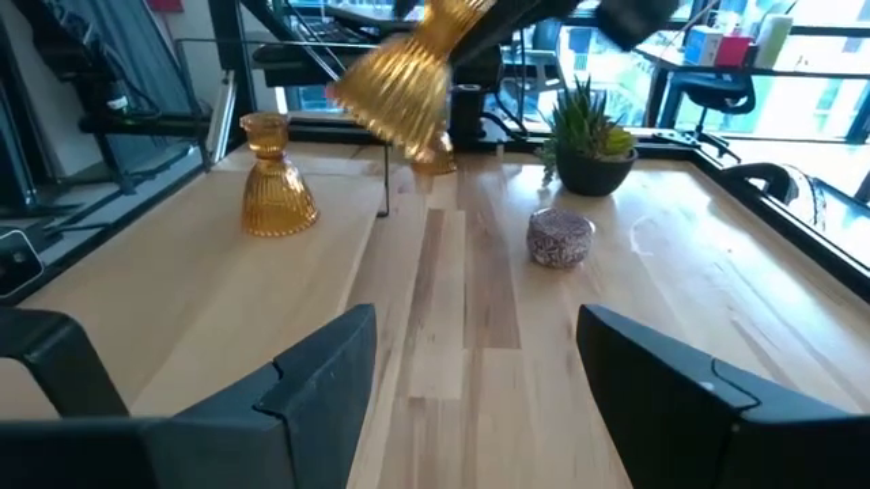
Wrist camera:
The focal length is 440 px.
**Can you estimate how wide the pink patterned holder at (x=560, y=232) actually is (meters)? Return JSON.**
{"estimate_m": 0.058}

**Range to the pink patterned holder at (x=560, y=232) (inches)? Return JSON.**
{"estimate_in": 16.1}

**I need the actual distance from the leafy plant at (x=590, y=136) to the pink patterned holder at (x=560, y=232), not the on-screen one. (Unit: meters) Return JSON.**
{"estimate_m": 0.193}

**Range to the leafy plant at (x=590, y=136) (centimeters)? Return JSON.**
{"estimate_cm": 54.0}

